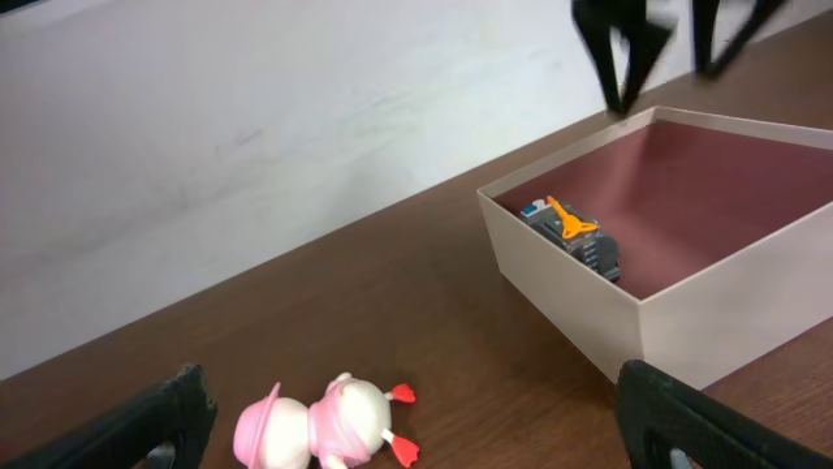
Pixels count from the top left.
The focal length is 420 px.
> Which side of the container @ (677, 313) do I nudge, left or right, so it ends up closer to the middle of the image?
Right.
> If a divider is placed between the pink duck toy @ (319, 424) and the car @ (573, 235), on which side of it in the image does the car @ (573, 235) end up, right or left?
Right.
> Which side of the photo is the container @ (677, 313) not on, right or left?
Left.
> Suppose the car @ (573, 235) gets packed so it sits right over the pink duck toy @ (319, 424). In the photo, does the car @ (573, 235) move left or right?
Left.
